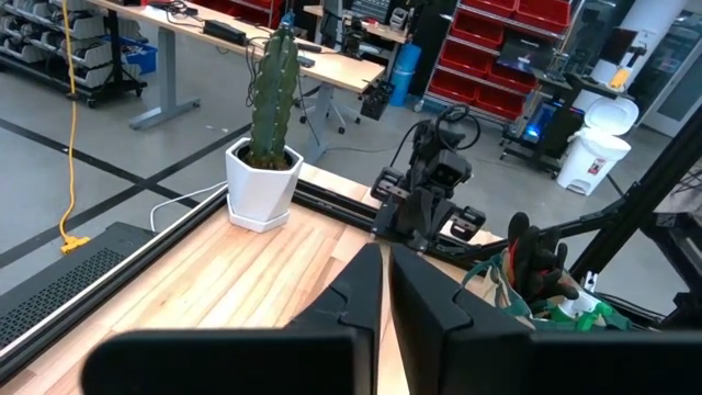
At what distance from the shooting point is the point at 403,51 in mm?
3948

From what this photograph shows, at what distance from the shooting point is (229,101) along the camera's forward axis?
3306mm

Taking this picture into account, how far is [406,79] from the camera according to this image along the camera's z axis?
13.427 ft

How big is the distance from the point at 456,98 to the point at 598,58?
4.723 ft

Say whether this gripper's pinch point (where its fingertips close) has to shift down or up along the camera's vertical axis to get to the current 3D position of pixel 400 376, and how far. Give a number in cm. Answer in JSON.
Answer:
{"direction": "down", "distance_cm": 24.1}

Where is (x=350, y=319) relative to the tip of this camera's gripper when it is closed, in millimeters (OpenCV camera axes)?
(-11, 2, -47)

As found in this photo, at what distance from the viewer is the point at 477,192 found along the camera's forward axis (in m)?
3.06

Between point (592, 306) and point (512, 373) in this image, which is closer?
point (512, 373)

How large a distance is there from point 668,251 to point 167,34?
2.88 m

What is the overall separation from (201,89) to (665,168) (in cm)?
354.8

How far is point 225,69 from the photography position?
3.94 meters

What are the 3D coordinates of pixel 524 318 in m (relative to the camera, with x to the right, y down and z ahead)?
(0.240, 0.166, 0.495)

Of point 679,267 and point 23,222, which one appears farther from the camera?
point 23,222

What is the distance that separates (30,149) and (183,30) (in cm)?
113.3

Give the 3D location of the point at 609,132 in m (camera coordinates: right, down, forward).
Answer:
(2.509, -0.672, 3.452)

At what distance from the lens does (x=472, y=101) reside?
423.7 cm

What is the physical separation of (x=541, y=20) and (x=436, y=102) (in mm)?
1387

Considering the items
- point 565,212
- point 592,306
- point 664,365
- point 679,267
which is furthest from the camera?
point 565,212

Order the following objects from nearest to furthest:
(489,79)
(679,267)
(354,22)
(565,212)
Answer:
(679,267) → (354,22) → (565,212) → (489,79)

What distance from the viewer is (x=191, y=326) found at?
0.50 metres

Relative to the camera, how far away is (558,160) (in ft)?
12.44

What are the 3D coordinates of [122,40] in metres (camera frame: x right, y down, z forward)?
(-1.799, -1.247, 2.727)

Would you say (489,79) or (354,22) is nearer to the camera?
(354,22)

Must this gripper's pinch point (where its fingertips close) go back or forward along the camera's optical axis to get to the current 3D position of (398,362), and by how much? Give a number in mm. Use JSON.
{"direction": "forward", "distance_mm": 431}

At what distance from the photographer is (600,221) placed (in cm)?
63.6

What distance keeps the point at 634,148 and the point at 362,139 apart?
12.930 ft

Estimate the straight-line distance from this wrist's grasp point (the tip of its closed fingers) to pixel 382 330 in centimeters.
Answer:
51.1
